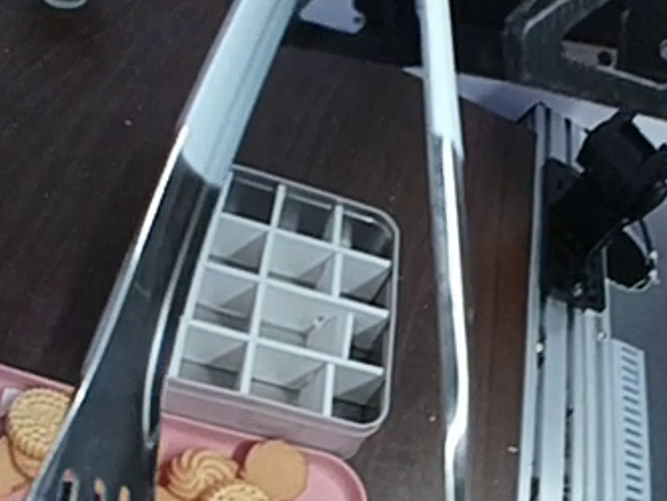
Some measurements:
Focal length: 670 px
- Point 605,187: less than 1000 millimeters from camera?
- yes
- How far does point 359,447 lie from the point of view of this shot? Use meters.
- around 0.431 meters
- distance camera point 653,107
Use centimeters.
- around 17.9 centimeters
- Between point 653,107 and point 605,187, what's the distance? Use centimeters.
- around 43.6 centimeters
